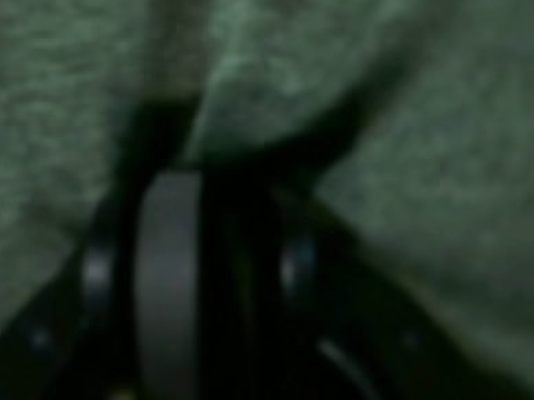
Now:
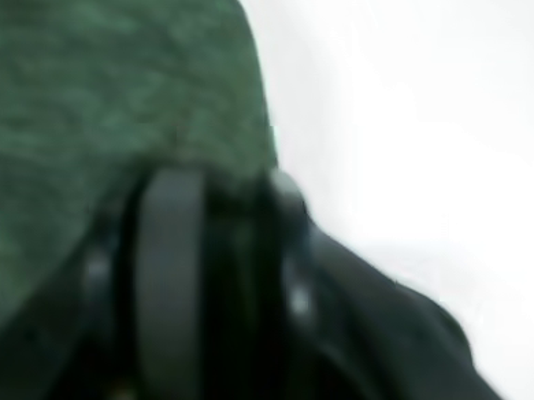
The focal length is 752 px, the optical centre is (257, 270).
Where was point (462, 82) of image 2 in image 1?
out of view
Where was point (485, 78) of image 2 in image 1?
out of view
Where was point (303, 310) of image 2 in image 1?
on the gripper
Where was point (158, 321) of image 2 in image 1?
moved
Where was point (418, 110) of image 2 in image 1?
out of view
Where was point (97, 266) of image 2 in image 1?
on the gripper
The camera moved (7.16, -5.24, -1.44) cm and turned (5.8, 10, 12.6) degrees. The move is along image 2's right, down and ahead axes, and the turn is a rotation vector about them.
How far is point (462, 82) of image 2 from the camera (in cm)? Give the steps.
Same point in image 1: out of view, so can't triangulate
Depth ≈ 14.4 cm
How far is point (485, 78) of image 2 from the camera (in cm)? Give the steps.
Same point in image 1: out of view, so can't triangulate
Depth ≈ 14.3 cm
